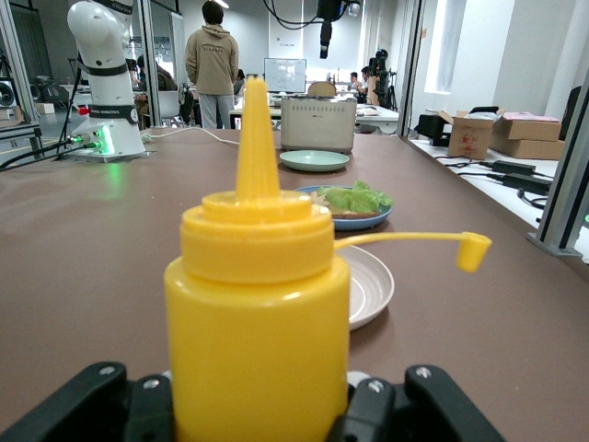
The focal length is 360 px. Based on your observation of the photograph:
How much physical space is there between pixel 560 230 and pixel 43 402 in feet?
2.083

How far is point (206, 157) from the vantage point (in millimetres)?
1097

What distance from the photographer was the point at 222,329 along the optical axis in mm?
78

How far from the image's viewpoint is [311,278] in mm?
86

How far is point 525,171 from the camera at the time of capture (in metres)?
1.025

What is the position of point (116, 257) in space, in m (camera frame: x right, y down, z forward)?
(-0.245, 0.047, 0.481)

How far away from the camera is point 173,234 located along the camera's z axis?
0.559 meters

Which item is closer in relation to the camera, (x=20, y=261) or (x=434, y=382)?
(x=434, y=382)

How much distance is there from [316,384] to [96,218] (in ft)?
2.047

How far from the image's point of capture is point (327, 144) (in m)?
1.188

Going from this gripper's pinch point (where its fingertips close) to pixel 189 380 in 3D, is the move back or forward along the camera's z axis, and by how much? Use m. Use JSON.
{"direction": "back", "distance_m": 0.080}

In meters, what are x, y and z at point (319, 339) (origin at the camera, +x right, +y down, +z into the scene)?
(0.005, 0.028, 0.085)

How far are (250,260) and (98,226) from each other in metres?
0.581

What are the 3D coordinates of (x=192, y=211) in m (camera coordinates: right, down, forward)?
(-0.026, -0.003, 0.090)

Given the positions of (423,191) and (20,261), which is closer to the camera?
(20,261)

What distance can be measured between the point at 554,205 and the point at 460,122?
2.651ft

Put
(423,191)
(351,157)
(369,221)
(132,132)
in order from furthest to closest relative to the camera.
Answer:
(351,157), (132,132), (423,191), (369,221)

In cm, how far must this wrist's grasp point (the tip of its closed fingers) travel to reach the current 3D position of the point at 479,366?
24.2

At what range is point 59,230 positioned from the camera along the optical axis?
0.553 metres

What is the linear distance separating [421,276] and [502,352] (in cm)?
14.2

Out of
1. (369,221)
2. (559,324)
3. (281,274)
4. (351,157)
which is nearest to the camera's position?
(281,274)

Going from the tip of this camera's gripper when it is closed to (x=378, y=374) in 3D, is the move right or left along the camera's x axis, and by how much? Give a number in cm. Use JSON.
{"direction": "right", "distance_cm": 8.1}

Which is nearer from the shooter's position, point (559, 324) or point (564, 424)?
point (564, 424)

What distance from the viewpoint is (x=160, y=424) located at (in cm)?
8.6

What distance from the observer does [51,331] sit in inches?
13.34

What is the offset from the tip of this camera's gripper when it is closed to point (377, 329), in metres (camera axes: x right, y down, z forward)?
(0.093, 0.048, 0.197)

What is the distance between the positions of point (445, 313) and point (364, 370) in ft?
0.444
